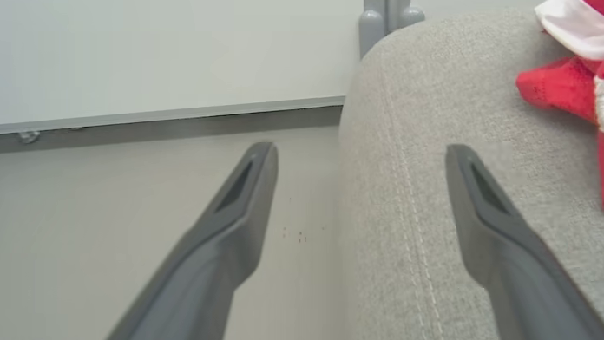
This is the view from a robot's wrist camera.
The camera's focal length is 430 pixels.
Question: Which is closer to the camera if you compare pixel x=116, y=175 and pixel x=376, y=280?
Answer: Pixel x=376, y=280

Question: What's the z-distance of pixel x=560, y=144 from the camera?
Answer: 0.219 metres

Question: Pixel x=417, y=208 from pixel x=116, y=175, distance?
Answer: 0.675 metres

Question: Is pixel x=406, y=296 at a shallower depth than pixel x=259, y=332?
Answer: Yes

Question: Distance from camera to pixel x=62, y=78 minus distance to pixel x=417, y=208: what is it?
Answer: 0.499 metres

